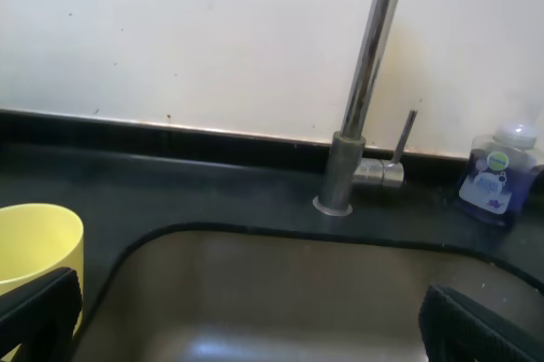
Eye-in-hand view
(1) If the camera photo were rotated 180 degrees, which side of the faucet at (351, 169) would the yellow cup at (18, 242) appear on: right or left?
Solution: Right.
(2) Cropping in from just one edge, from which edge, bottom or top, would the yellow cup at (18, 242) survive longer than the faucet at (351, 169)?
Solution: Top.
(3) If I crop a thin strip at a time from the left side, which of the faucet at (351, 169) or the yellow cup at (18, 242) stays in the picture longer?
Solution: The faucet.
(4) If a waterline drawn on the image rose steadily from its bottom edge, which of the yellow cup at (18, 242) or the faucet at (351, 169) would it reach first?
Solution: The yellow cup.
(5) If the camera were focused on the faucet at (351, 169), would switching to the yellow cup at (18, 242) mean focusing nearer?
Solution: Yes.
